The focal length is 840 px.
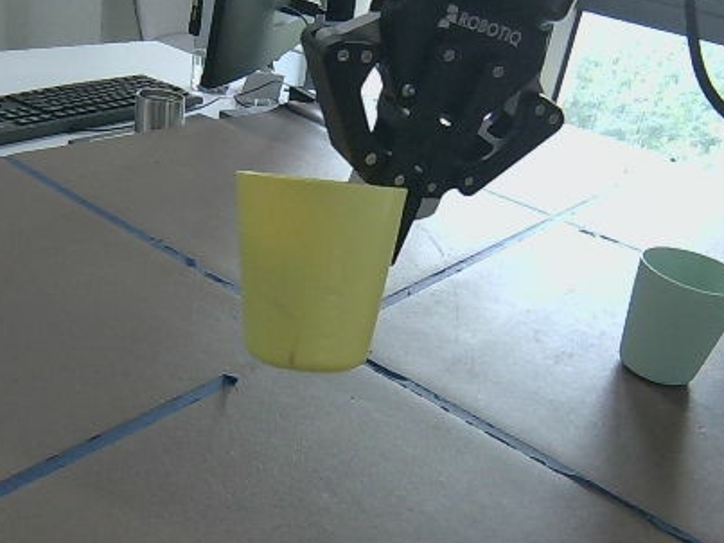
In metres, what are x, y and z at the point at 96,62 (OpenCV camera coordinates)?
(-0.473, -0.372, 1.500)

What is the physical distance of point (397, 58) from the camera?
13.91 inches

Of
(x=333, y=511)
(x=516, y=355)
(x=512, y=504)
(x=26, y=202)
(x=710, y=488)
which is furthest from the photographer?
(x=26, y=202)

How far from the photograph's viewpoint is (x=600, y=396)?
0.584 meters

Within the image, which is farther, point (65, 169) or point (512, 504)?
point (65, 169)

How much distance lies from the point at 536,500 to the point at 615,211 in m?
0.559

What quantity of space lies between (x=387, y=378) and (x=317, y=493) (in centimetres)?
13.1

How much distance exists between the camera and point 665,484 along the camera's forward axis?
19.80 inches

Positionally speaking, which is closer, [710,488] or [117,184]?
[710,488]

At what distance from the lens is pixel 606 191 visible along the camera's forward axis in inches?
40.16

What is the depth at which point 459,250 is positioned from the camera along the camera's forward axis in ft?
2.540

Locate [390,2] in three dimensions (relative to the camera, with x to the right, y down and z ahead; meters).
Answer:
(0.012, -0.110, 0.352)

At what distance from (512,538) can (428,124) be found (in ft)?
0.727

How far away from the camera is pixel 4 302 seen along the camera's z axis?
0.559m

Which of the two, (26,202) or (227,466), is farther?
(26,202)

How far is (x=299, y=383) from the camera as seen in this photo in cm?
53.3

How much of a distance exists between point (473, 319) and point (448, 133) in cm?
30.9

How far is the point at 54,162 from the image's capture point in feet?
2.638

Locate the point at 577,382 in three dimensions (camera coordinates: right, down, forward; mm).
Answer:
(153, 79, 596)

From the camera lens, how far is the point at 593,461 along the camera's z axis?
511 millimetres

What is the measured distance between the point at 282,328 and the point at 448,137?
10.9 cm

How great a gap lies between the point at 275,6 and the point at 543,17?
819 mm

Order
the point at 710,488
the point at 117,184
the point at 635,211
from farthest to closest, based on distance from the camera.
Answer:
the point at 635,211 → the point at 117,184 → the point at 710,488
